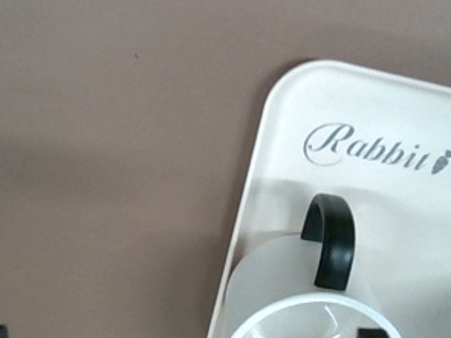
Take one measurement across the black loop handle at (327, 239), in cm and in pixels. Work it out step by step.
Actual span ≈ 4.8 cm
Endpoints: (327, 195), (327, 288)
Apparent span = 288 - 195 = 93 px
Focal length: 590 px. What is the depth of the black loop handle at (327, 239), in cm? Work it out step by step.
Distance from the camera = focal length × actual span / apparent span = 590 × 4.8 / 93 = 30.5 cm
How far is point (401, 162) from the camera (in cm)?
34.9
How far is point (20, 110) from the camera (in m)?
0.349
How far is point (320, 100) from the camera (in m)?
0.340
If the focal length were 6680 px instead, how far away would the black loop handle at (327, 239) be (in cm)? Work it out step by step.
Distance from the camera = focal length × actual span / apparent span = 6680 × 4.8 / 93 = 344.8 cm
